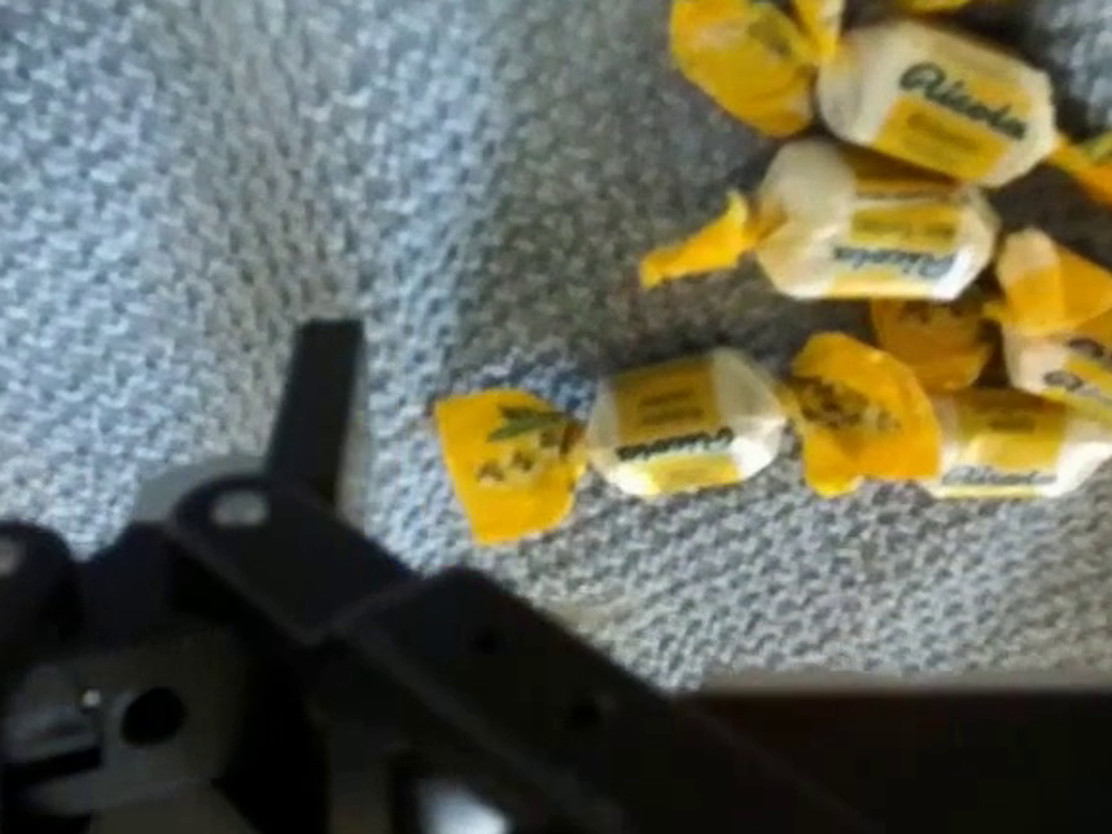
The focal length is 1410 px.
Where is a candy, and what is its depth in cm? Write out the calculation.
Location: (865, 229)
Edges: (815, 298), (826, 142)
Size in pixels = √((826 - 815)² + (298 - 142)²) = 156 px
Real size ≈ 1.8 cm
Depth = focal length · real size / size in pixels = 1410 · 1.8 / 156 = 16.3 cm
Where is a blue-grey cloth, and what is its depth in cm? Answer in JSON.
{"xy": [244, 85], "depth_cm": 16.1}
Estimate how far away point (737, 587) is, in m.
0.202
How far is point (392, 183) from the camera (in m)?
0.165
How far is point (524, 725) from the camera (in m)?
0.084
